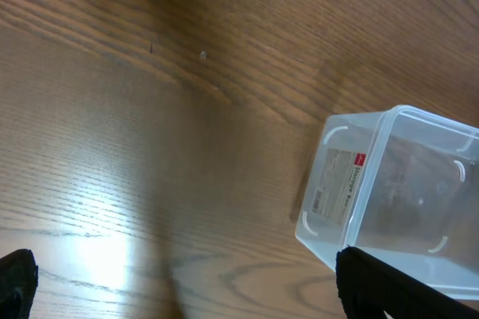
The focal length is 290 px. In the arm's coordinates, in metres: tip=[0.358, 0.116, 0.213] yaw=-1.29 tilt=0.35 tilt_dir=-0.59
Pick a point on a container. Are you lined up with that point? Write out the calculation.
Container: at (390, 204)
Going straight down, the gripper lands at: (140, 143)
Gap right in the image: about 0.362 m
Gap up in the image: about -0.102 m
Image right, in the arm's axes = (cos(yaw), sin(yaw)) = (cos(-1.29), sin(-1.29)) = (0.277, -0.961)
Image up, in the arm's axes = (-sin(yaw), cos(yaw)) = (0.961, 0.277)
Move = gap right * image right + gap up * image up = 0.362 * (0.277, -0.961) + (-0.102) * (0.961, 0.277) = (0.002, -0.376) m
Target = tip + move = (0.358, 0.116) + (0.002, -0.376) = (0.360, -0.260) m
Distance to move = sqrt(0.002^2 + (-0.376)^2) = 0.376 m
Lined up (within 0.02 m)? 0.376 >= 0.02, so no
